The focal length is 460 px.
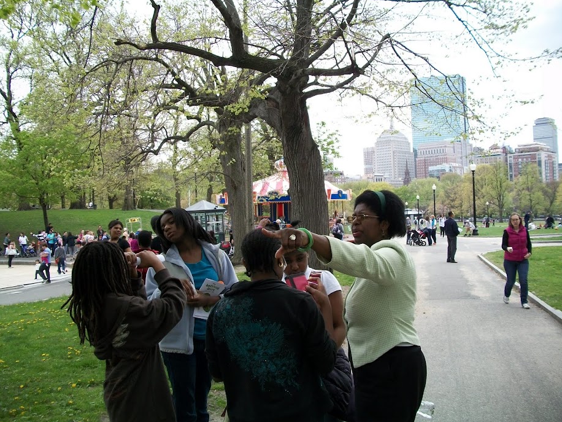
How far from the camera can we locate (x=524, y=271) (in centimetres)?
890

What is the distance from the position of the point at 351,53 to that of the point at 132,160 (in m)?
9.30

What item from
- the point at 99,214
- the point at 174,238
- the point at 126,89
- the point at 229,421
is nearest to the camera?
the point at 229,421

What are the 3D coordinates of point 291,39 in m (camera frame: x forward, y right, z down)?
(9.19, 0.21, -3.42)

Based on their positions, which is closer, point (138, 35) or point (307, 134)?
point (307, 134)

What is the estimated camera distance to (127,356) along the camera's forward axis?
260 centimetres

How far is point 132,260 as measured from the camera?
9.45 ft

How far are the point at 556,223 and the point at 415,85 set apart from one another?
55.5 meters

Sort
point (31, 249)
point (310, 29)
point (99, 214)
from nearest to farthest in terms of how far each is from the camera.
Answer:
point (310, 29)
point (31, 249)
point (99, 214)

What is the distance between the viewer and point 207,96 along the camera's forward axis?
1376 cm

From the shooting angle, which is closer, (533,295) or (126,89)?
(533,295)

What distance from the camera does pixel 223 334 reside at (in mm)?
2335

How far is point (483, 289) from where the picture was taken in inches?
446

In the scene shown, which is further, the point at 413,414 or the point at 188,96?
the point at 188,96

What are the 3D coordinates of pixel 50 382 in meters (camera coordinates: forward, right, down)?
(5.67, -2.84, 2.11)

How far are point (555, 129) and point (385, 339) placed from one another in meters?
11.1

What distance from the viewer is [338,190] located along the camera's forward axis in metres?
27.7

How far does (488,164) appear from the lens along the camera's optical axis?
7345cm

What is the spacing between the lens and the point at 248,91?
10.5 m

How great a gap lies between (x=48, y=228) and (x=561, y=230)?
39.5 metres

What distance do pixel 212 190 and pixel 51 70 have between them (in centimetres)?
2684

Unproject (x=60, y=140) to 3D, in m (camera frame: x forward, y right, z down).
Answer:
(28.95, -13.83, -4.42)

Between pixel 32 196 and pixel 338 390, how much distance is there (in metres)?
36.6
